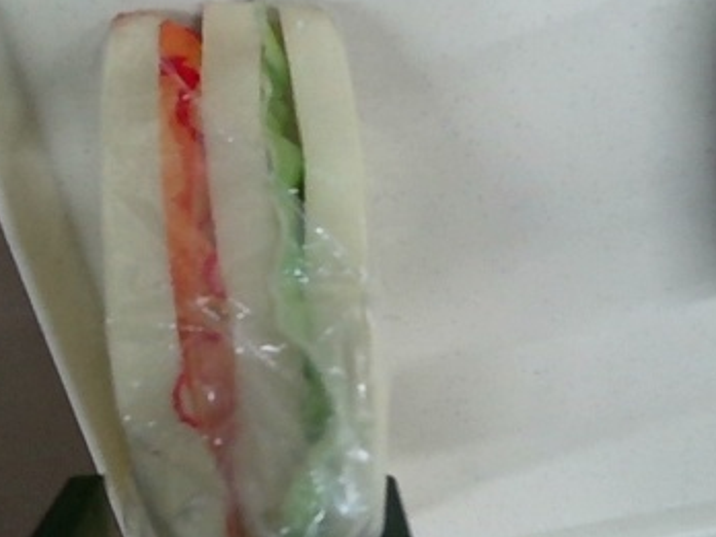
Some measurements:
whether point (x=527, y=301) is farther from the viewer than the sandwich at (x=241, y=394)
Yes.
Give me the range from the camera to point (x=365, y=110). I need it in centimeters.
~18.0 cm.
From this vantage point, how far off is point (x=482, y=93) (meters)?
~0.180 m.
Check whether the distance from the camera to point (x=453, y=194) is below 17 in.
Yes.
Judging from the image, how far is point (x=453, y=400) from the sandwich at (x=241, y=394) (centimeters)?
~9.5 cm.
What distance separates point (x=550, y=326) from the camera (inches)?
~8.1 in.
